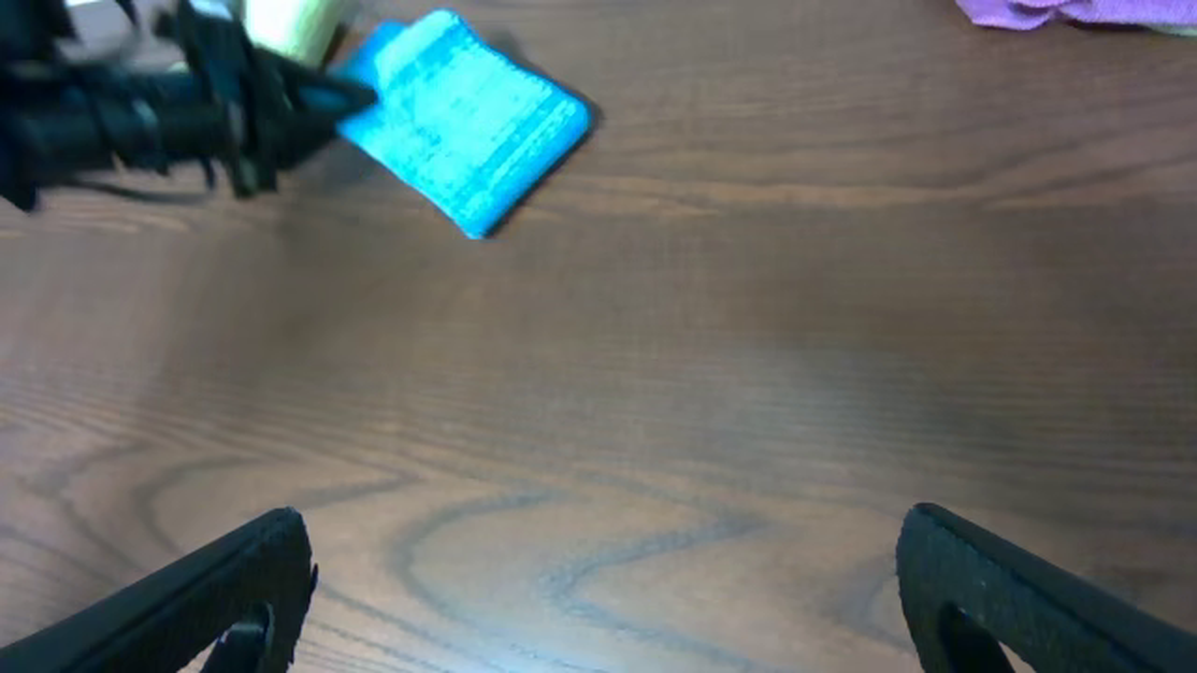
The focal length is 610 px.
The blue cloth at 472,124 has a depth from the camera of 41.0 cm.
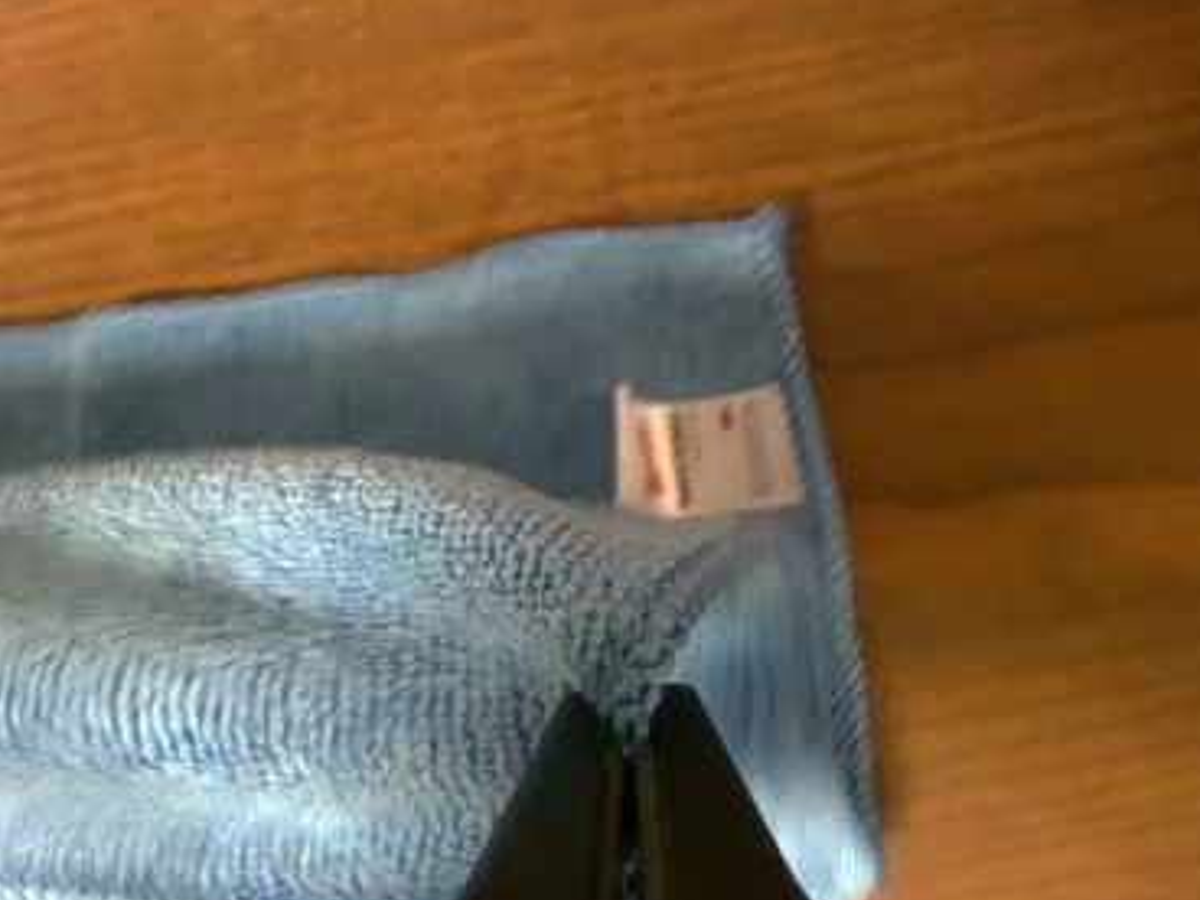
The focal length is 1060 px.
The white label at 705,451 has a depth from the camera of 18.8 cm.
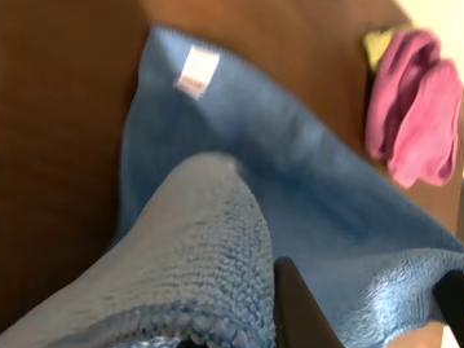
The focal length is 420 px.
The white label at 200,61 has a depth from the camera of 30.7 cm.
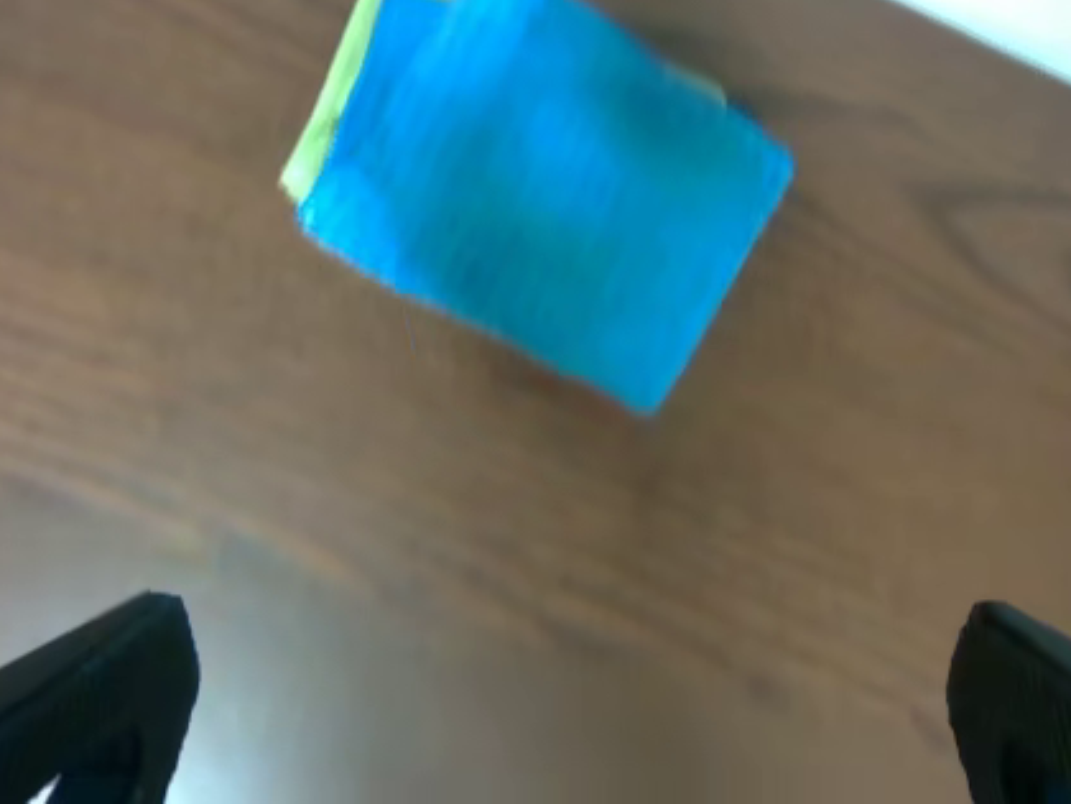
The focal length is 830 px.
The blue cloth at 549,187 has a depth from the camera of 30.2 cm.
